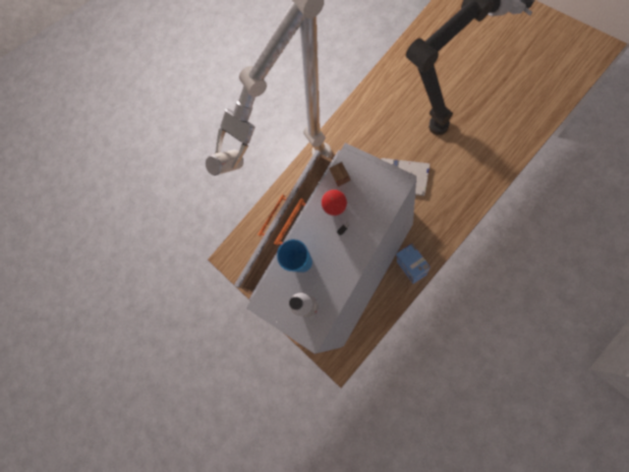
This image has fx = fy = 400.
- Which one is closer to the lens, the block at (339, 174) or the point at (479, 289), in this image?
- The block at (339, 174)
- How much farther into the scene does the box at (413, 264) lie than the bottle at (304, 305) (meters)? A rough figure will do.
- 0.4 m
- I want to know how far the can at (222, 162) is from the camera. Give it in meters. A rough figure will do.
- 1.2 m
